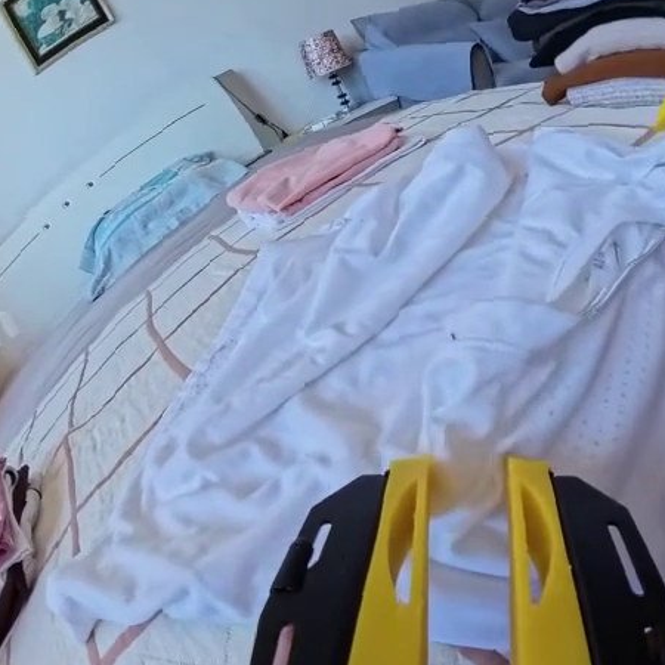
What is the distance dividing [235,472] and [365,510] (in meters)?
0.23

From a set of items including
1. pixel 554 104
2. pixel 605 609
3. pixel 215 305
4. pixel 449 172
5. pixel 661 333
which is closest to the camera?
pixel 605 609

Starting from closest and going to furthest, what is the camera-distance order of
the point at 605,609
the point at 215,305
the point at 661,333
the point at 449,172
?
1. the point at 605,609
2. the point at 661,333
3. the point at 449,172
4. the point at 215,305

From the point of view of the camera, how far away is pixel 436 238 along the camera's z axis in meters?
0.39

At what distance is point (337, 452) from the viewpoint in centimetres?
25.5

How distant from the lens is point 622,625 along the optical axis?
4.7 cm

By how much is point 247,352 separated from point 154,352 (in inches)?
12.43

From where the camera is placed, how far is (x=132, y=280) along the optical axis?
1.54 m

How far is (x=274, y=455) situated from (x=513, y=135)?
66.9cm

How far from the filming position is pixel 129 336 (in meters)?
0.86

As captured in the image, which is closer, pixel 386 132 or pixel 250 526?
pixel 250 526

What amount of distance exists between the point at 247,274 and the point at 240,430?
38.6cm

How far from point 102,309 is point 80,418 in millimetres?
937

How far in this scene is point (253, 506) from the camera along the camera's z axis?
25.8 cm

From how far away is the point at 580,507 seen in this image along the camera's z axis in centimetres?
7.9

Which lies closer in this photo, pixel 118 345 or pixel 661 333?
pixel 661 333

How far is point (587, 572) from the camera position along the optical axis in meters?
0.06

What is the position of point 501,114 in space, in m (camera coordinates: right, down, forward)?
(0.327, -0.504, 0.837)

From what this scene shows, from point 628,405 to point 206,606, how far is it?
0.944 ft

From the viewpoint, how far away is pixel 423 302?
13.50 inches

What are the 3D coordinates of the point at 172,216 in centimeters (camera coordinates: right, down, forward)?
(-79.8, -59.7, 205.9)

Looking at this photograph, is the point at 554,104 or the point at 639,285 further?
the point at 554,104

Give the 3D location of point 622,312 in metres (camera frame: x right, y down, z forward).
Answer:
(0.197, -0.026, 0.247)
